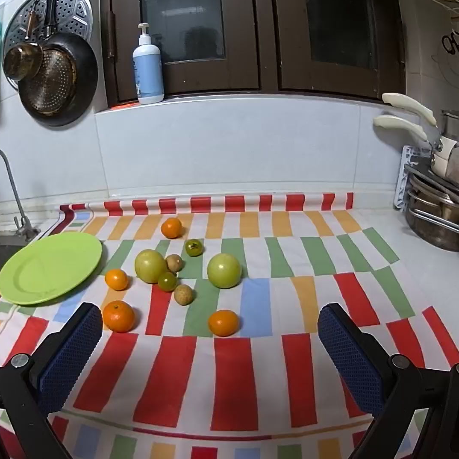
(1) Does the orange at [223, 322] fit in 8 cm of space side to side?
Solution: yes
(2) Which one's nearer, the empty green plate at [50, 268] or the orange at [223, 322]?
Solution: the orange
